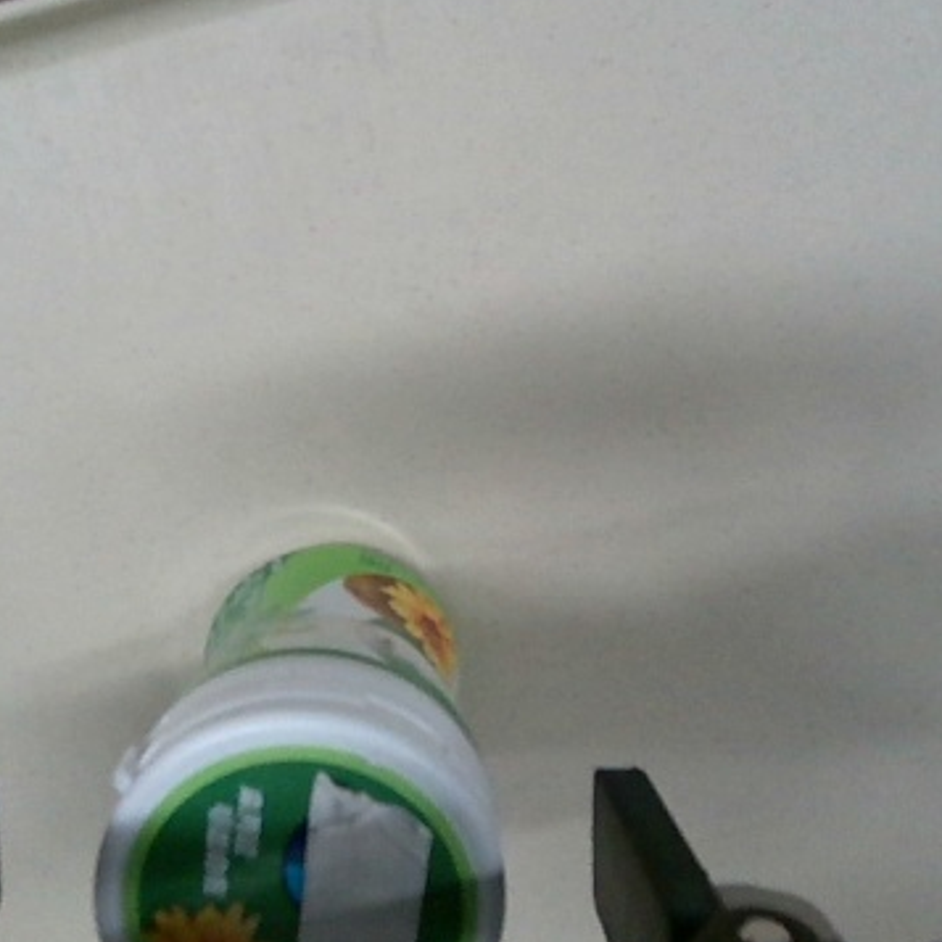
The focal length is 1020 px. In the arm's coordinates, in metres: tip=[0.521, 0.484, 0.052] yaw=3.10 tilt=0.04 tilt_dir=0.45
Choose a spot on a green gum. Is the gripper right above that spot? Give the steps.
Green gum: pixel (304, 864)
Spot straight below the gripper: (299, 778)
Offset right in the image ~ 0.003 m
Offset up in the image ~ 0.001 m
Image right, in the arm's axes = (cos(yaw), sin(yaw)) = (cos(3.10), sin(3.10)) = (-0.999, 0.042)
Image up, in the arm's axes = (-sin(yaw), cos(yaw)) = (-0.042, -0.999)
Move = offset right * image right + offset up * image up = 0.003 * (-0.999, 0.042) + 0.001 * (-0.042, -0.999) = (-0.003, -0.001) m
Target = tip + move = (0.521, 0.484) + (-0.003, -0.001) = (0.518, 0.483) m
Length of the move = sqrt((-0.003)**2 + (-0.001)**2) = 0.003 m
Lined up (within 0.02 m)? 0.003 < 0.02, so yes
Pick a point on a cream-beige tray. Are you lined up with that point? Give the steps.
Cream-beige tray: pixel (777, 320)
Spot straight below the gripper: (299, 778)
Offset right in the image ~ 0.089 m
Offset up in the image ~ 0.065 m
Image right, in the arm's axes = (cos(yaw), sin(yaw)) = (cos(3.10), sin(3.10)) = (-0.999, 0.042)
Image up, in the arm's axes = (-sin(yaw), cos(yaw)) = (-0.042, -0.999)
Move = offset right * image right + offset up * image up = 0.089 * (-0.999, 0.042) + 0.065 * (-0.042, -0.999) = (-0.092, -0.061) m
Target = tip + move = (0.521, 0.484) + (-0.092, -0.061) = (0.429, 0.423) m
Length of the move = sqrt((-0.092)**2 + (-0.061)**2) = 0.110 m
Lined up (within 0.02 m)? 0.110 >= 0.02, so no
